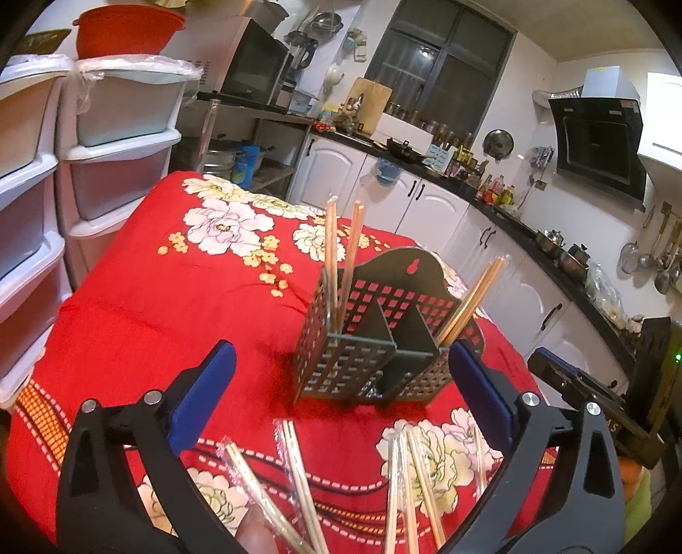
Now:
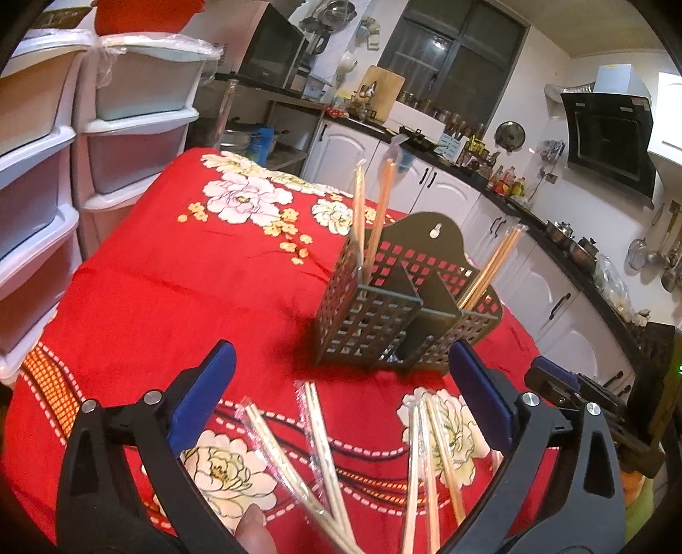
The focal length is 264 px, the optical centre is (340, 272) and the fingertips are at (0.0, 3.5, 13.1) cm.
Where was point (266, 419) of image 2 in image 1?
[246, 457]
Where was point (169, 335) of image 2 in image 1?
[150, 375]
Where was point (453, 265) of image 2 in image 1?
[433, 298]
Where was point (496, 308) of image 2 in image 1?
[477, 341]
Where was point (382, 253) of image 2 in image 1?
[358, 291]
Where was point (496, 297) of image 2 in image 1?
[477, 328]
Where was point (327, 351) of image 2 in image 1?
[304, 389]
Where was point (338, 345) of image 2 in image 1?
[314, 384]
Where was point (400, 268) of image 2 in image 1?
[376, 306]
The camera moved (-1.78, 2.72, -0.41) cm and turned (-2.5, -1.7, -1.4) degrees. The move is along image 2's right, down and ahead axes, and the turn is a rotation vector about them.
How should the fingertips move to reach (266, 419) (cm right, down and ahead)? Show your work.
Match in image 1: (246, 457)
Lens distortion: too large to triangulate
Depth ≈ 18.6 cm
Right of the camera ≈ -6.0 cm
Down from the camera ≈ 12.1 cm
From the fingertips = (right, down, depth) - fingertips = (-6.0, 12.1, 18.6) - (0.0, 3.5, 13.1) = (-6.0, 8.6, 5.5) cm
Would the fingertips close on that exact spot? no
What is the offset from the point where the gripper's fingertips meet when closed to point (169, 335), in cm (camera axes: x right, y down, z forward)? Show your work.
Match in image 1: (150, 375)
Lens distortion: too large to triangulate
Depth ≈ 20.1 cm
Right of the camera ≈ -15.8 cm
Down from the camera ≈ 5.8 cm
From the fingertips = (right, down, depth) - fingertips = (-15.8, 5.8, 20.1) - (0.0, 3.5, 13.1) = (-15.8, 2.3, 7.0) cm
Would the fingertips close on that exact spot? no
